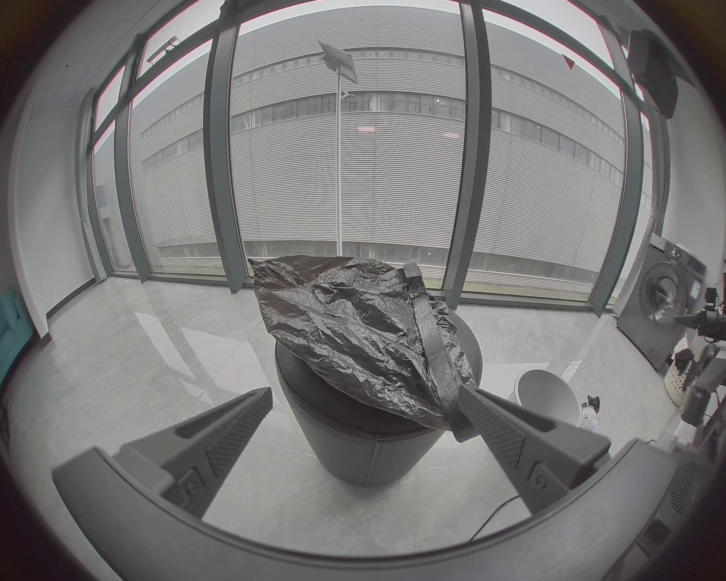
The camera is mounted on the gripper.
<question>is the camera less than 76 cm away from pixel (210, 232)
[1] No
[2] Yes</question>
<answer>1</answer>
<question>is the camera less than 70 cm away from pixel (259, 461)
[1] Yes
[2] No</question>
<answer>1</answer>
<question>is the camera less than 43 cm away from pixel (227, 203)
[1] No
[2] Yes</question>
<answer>1</answer>
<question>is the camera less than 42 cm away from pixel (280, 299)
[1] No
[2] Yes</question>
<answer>2</answer>
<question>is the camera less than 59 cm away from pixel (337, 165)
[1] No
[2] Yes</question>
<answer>1</answer>
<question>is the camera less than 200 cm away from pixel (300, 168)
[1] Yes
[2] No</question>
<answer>1</answer>
